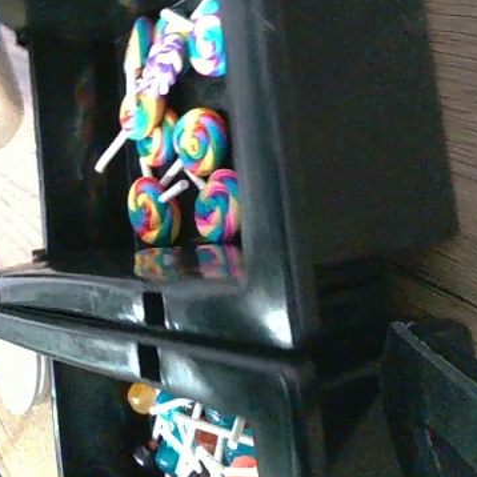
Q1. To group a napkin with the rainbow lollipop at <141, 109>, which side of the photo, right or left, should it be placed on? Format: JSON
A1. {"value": "left"}

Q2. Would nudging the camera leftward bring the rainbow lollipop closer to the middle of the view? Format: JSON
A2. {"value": "yes"}

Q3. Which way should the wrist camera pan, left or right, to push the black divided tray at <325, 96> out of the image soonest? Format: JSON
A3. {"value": "left"}

